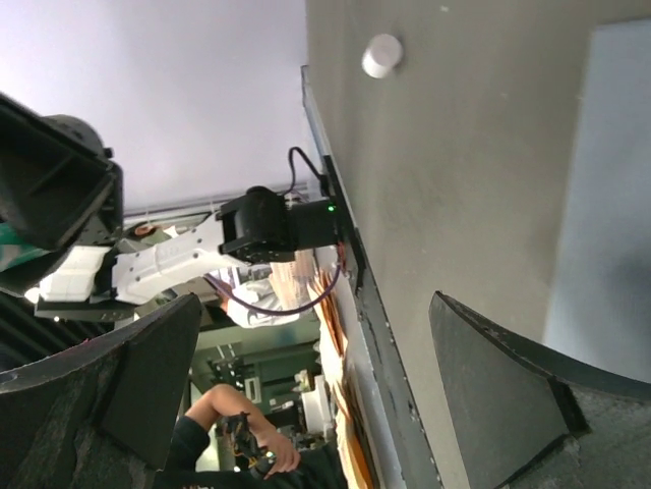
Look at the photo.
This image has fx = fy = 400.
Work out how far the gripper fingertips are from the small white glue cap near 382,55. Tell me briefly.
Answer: I'd put it at 17 centimeters.
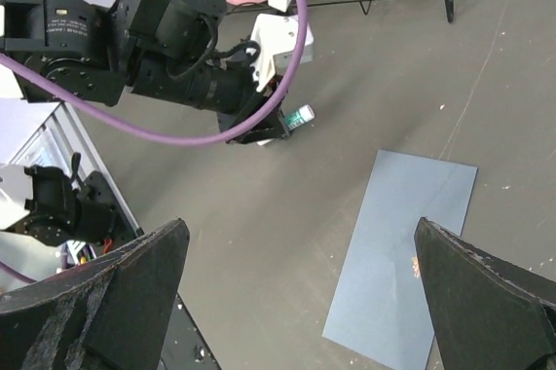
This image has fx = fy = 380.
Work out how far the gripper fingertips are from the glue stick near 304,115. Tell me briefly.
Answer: I'd put it at 35 centimeters.
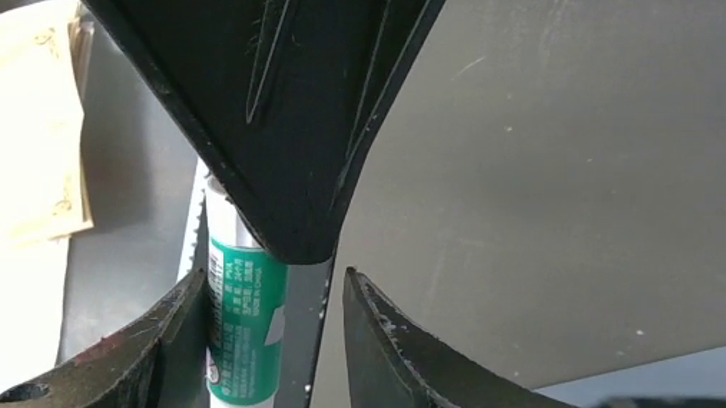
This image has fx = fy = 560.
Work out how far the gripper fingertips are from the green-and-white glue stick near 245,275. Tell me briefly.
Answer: I'd put it at 3 centimeters.
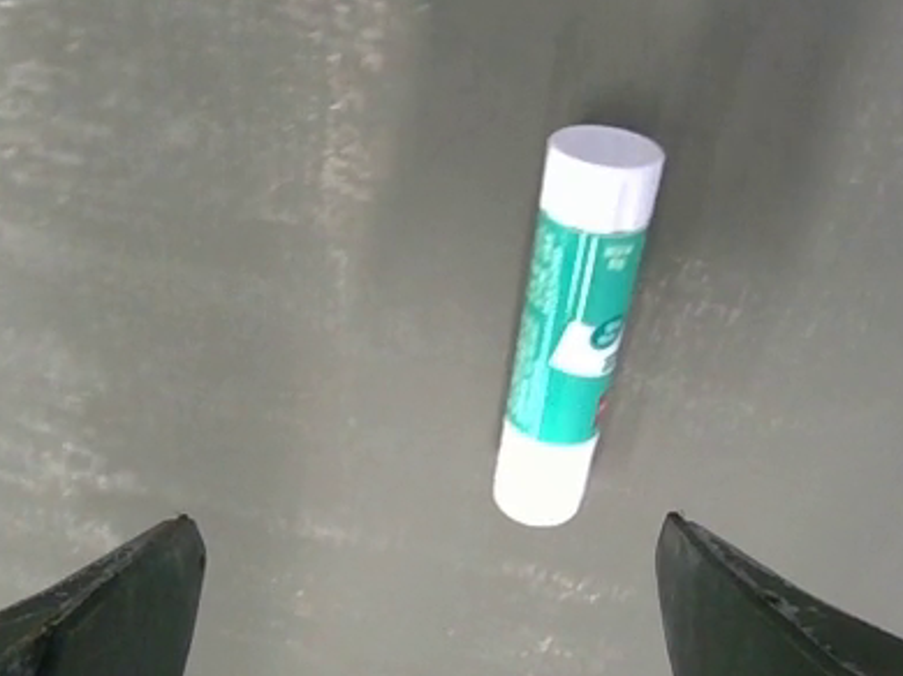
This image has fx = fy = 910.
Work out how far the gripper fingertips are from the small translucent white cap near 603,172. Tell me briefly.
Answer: I'd put it at 7 centimeters.
